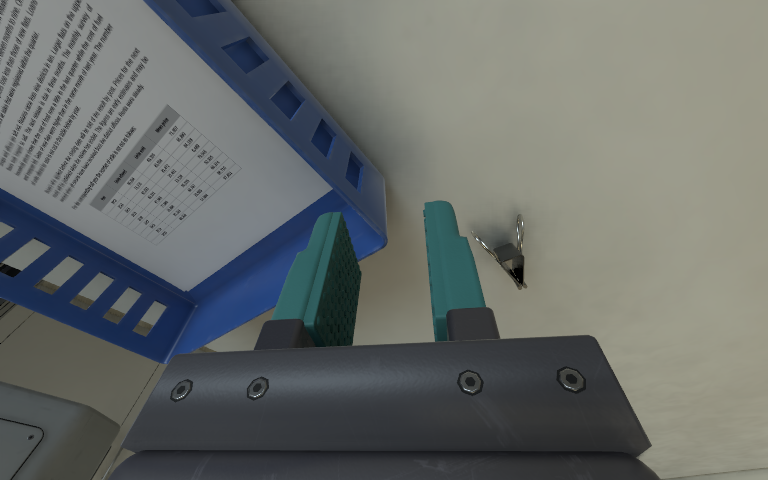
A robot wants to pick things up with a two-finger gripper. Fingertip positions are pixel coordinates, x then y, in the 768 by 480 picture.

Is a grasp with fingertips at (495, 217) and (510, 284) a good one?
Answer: Yes

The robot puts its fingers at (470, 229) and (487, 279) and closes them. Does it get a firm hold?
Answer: No

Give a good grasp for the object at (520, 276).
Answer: [[504, 210], [513, 281]]

